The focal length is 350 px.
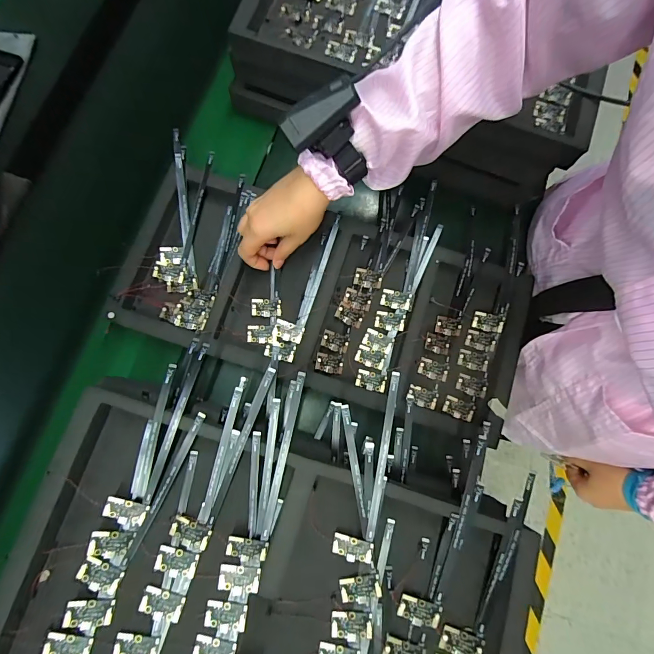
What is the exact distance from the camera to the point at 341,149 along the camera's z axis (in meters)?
0.323

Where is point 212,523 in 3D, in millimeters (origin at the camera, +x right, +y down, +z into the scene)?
(-106, 181, 327)

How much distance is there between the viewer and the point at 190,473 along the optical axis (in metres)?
0.339

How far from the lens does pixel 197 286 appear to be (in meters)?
0.448

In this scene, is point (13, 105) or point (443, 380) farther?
point (13, 105)

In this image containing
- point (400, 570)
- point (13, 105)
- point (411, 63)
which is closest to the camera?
point (411, 63)

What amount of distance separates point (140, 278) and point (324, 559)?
0.373 metres

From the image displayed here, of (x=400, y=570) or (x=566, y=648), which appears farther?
(x=566, y=648)

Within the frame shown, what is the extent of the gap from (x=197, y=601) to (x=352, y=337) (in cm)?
30.7

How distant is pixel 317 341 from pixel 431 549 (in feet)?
0.781

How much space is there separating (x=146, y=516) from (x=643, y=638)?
154.7 centimetres

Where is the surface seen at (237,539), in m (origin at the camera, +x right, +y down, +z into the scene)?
(-0.082, 0.194, 0.324)

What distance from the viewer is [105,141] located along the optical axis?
57.2 cm

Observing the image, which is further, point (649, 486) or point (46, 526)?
point (649, 486)

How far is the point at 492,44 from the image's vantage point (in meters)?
0.270

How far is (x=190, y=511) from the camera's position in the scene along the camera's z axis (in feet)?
1.092

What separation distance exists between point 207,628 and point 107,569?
0.345ft

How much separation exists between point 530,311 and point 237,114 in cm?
48.1

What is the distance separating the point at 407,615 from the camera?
320 mm

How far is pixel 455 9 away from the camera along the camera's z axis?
27.8cm

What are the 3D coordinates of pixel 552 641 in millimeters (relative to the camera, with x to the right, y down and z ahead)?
(671, 934, 1050)

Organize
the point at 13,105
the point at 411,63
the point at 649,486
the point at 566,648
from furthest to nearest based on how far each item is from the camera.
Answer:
the point at 566,648
the point at 13,105
the point at 649,486
the point at 411,63

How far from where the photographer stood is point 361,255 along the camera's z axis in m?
0.451
